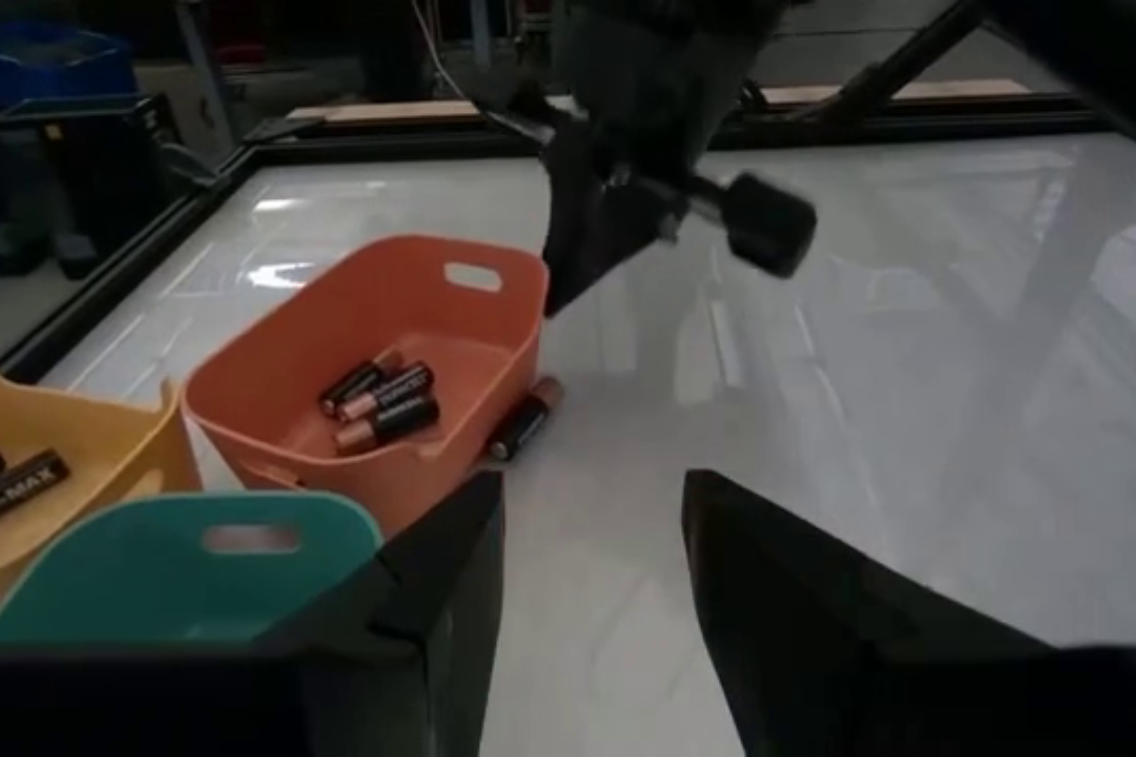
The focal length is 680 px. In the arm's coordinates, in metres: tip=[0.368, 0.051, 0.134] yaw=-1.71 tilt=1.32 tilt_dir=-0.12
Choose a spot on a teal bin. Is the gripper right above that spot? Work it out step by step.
Teal bin: at (167, 556)
Spot straight below the gripper: below the picture
Error right in the picture ≈ -0.132 m
Error up in the picture ≈ 0.069 m
Picture right, in the arm's axes = (cos(yaw), sin(yaw)) = (cos(-1.71), sin(-1.71)) = (-0.139, -0.990)
Picture up, in the arm's axes = (-sin(yaw), cos(yaw)) = (0.990, -0.139)
Move = error right * picture right + error up * picture up = -0.132 * (-0.139, -0.990) + 0.069 * (0.990, -0.139) = (0.087, 0.121) m
New position = tip + move = (0.368, 0.051) + (0.087, 0.121) = (0.455, 0.172) m
Length of the move = sqrt(0.087^2 + 0.121^2) = 0.149 m
Lined up (within 0.02 m)? 0.149 >= 0.02, so no
